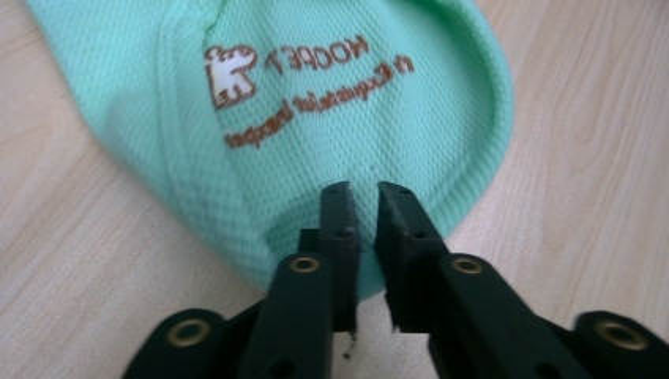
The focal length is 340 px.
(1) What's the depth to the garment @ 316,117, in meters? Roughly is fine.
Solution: ~0.11 meters
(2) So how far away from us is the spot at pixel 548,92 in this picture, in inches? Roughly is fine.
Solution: ~6 inches
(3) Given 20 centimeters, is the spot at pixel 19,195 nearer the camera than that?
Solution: yep
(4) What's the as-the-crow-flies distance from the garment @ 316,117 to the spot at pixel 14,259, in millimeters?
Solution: ~95 millimeters
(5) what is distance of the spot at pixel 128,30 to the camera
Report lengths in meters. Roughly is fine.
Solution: ~0.10 meters
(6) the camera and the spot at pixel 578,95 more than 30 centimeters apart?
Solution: nope
